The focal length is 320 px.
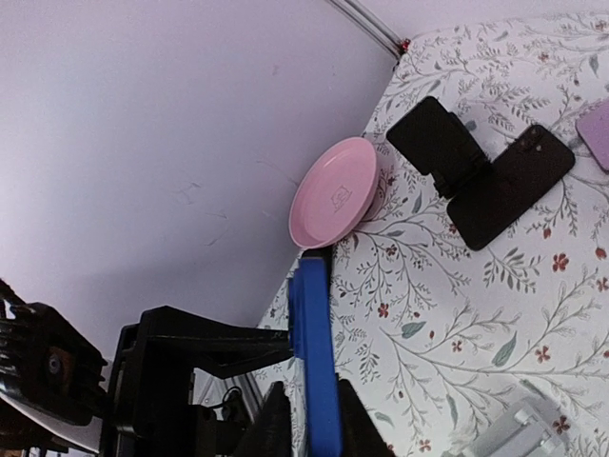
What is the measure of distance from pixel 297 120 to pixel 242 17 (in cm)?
21.6

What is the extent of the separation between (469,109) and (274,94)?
1.086 feet

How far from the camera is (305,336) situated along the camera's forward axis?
78mm

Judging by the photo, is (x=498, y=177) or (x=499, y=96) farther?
(x=499, y=96)

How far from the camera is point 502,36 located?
0.35 metres

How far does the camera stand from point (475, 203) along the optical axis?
1.025 feet

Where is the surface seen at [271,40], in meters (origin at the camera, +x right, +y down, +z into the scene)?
(-0.060, -0.328, 0.506)

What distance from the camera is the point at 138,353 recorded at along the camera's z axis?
0.462 ft

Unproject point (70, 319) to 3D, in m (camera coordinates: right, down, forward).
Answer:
(-0.460, 0.182, 0.503)

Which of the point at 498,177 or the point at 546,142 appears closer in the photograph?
the point at 546,142

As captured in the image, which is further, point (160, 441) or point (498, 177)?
point (498, 177)

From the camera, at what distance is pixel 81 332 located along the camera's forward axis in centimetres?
51.8

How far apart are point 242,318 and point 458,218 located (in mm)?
490

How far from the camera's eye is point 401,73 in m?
0.52

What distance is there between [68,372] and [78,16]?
0.56 meters

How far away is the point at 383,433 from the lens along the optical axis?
11.43 inches

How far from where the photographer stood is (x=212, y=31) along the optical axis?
463 millimetres
